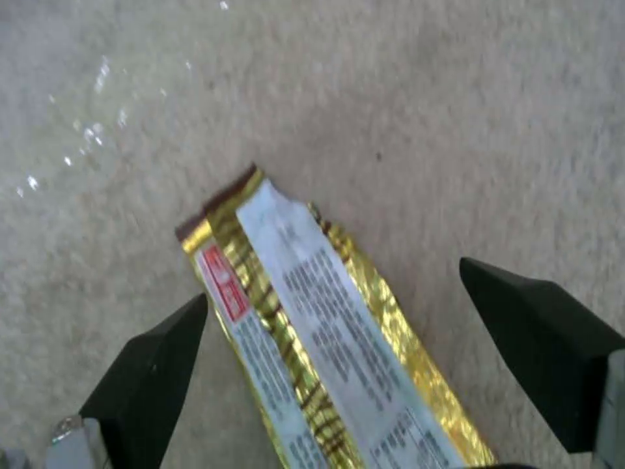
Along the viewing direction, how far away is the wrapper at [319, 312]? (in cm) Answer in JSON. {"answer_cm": 13.2}
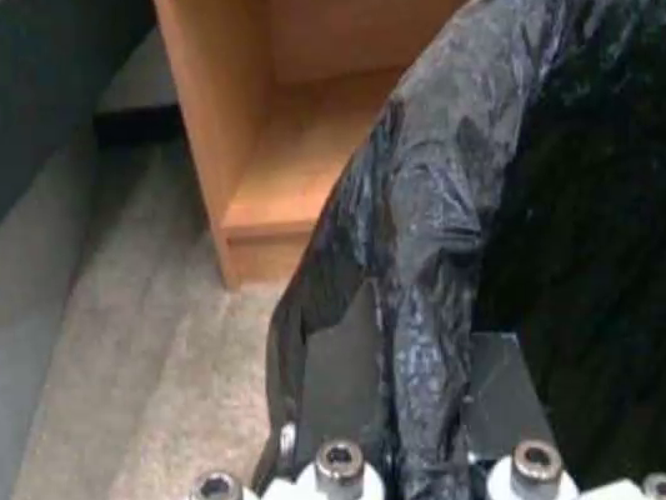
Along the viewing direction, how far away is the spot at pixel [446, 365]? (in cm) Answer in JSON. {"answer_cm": 10.1}
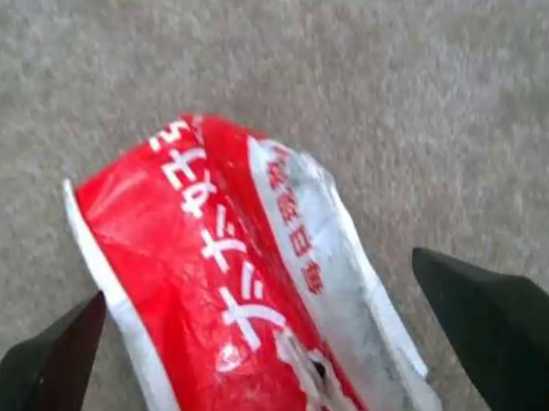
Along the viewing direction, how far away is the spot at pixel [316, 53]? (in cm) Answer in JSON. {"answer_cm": 17.7}
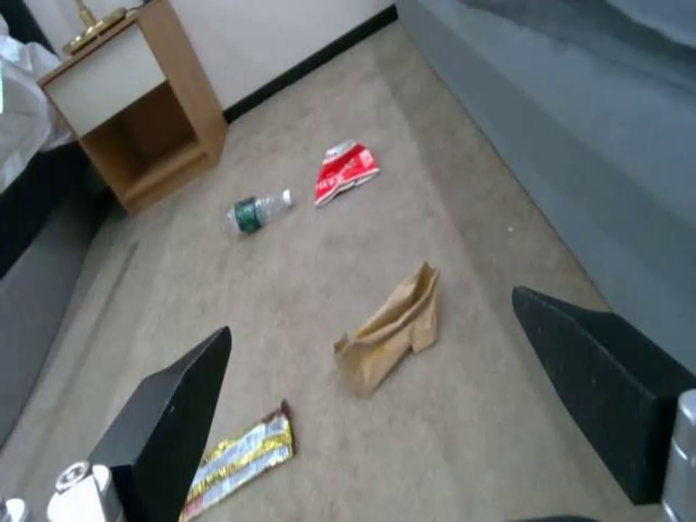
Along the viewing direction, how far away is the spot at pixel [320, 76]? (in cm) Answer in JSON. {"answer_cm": 145.2}
